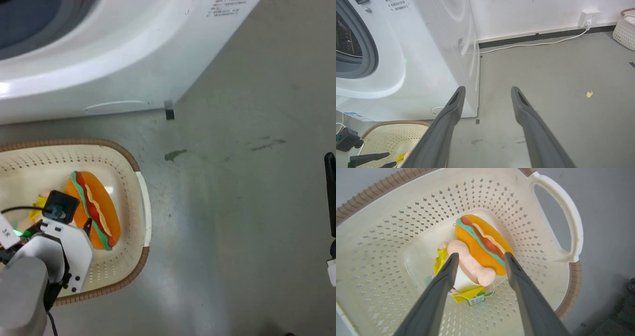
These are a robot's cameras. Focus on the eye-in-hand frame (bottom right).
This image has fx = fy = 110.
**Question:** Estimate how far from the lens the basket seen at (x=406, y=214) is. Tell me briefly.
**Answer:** 18.3 cm from the camera.

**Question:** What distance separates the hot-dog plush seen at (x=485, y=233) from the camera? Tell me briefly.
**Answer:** 19.1 cm, roughly.

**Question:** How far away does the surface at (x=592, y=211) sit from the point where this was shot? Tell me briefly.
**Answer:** It's about 30.5 cm away.

